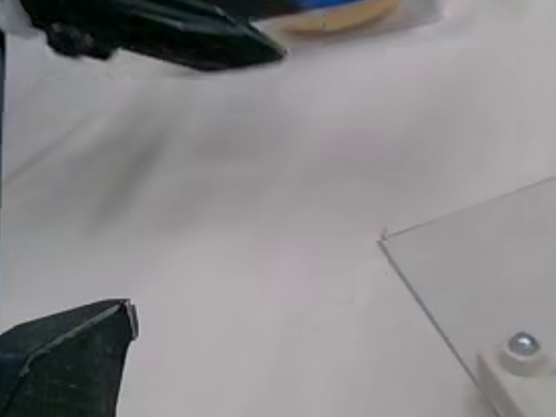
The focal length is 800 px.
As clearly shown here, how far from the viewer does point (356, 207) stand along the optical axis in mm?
366

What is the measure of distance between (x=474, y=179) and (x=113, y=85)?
26.2 centimetres

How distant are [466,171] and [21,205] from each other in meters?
0.23

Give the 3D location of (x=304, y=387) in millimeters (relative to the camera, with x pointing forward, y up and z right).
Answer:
(287, -65, 10)

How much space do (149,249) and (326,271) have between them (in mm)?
89

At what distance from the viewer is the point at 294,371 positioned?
29.5 centimetres

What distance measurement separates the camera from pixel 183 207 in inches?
15.67

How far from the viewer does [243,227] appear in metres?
0.37

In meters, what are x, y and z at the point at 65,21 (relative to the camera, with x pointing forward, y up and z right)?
(0.347, 0.077, -0.087)

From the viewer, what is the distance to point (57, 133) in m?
0.49

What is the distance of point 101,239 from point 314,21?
195mm

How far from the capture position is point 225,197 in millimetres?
398

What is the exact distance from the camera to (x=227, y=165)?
42.0 centimetres

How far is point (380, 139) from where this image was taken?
16.10 inches

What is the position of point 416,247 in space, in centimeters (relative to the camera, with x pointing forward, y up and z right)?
(33.3, -1.6, 5.9)

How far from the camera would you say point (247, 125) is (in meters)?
0.45
